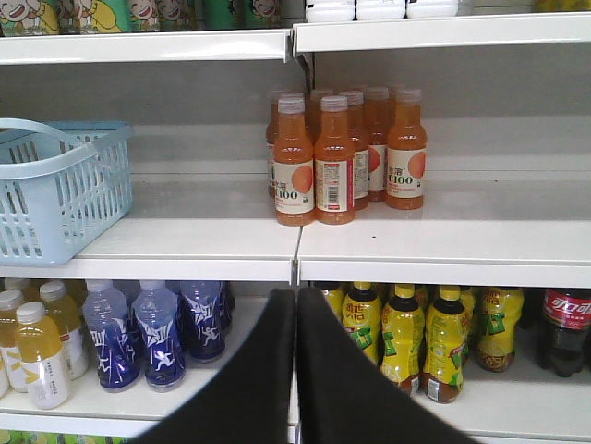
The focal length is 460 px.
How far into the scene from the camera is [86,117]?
95.6 centimetres

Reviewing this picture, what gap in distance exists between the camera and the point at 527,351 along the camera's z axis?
86.8 cm

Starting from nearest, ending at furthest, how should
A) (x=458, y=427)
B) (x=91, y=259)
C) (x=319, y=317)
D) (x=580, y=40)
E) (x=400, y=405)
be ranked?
(x=400, y=405), (x=319, y=317), (x=580, y=40), (x=91, y=259), (x=458, y=427)

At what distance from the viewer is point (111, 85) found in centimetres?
92.6

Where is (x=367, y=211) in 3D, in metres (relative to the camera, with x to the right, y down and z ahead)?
(0.128, 0.005, 0.779)

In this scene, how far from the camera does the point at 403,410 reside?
2.62 inches

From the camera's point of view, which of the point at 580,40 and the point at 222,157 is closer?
the point at 580,40

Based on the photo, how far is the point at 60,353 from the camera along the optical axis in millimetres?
774

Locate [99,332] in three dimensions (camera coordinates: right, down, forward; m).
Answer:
(-0.327, 0.210, 0.781)

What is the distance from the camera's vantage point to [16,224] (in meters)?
0.60

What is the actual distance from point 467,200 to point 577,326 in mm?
273

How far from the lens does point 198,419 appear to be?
63 millimetres

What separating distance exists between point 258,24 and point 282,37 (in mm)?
282

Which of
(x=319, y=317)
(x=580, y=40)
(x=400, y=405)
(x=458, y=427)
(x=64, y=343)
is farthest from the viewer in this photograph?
(x=64, y=343)

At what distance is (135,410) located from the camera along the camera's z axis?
2.555 ft

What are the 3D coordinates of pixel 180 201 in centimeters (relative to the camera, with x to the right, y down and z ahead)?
(-21.1, -1.4, 86.2)

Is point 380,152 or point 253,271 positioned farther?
point 380,152

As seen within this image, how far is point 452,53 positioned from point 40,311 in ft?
2.75

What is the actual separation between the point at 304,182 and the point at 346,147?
8.4 centimetres

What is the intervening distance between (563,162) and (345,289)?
493mm

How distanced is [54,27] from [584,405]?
0.97 m

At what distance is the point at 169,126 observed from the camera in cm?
94.4
